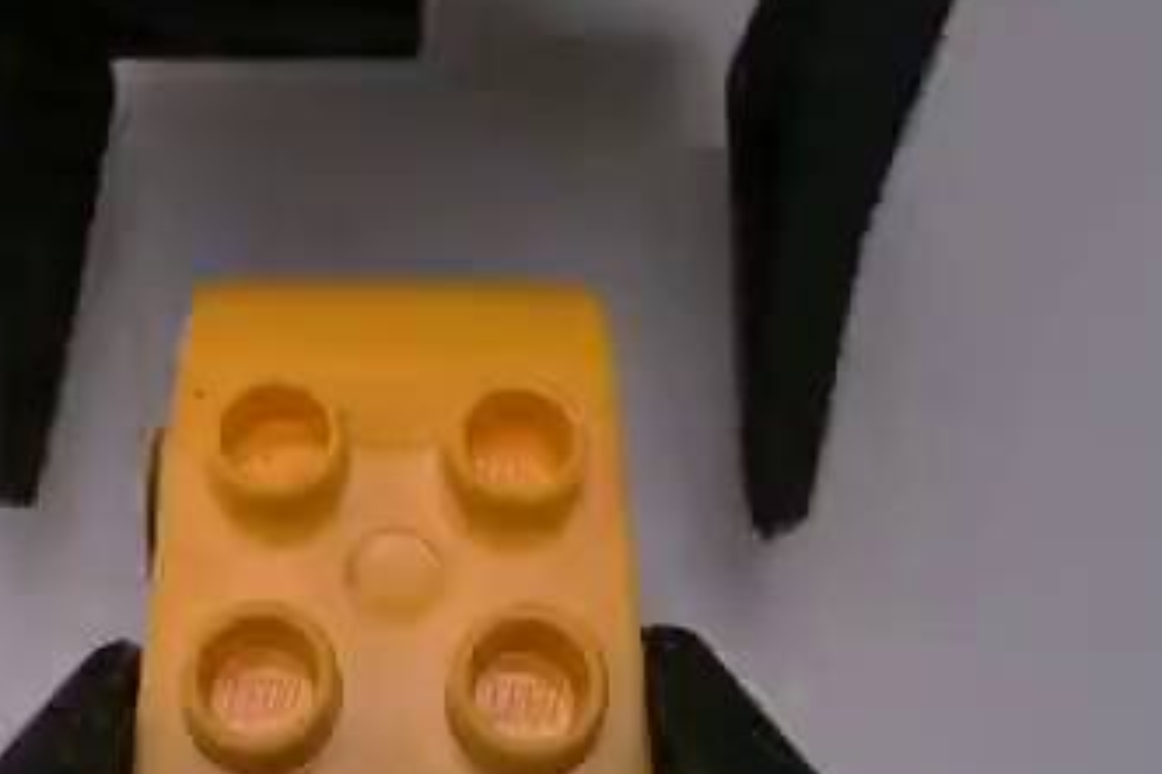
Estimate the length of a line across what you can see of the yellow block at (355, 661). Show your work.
Physical size ~ 3.1 cm
Edges: (141, 661), (642, 661)
Size in pixels = 642 - 141 = 501 px
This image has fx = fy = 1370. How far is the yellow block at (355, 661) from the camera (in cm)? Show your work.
Depth = focal length * physical size / size in pixels = 1370 * 3.1 / 501 = 8.5 cm
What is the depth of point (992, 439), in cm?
19.6
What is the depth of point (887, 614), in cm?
18.2
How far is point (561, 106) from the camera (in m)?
0.239
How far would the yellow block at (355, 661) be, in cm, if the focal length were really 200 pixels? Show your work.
Depth = focal length * physical size / size in pixels = 200 * 3.1 / 501 = 1.2 cm
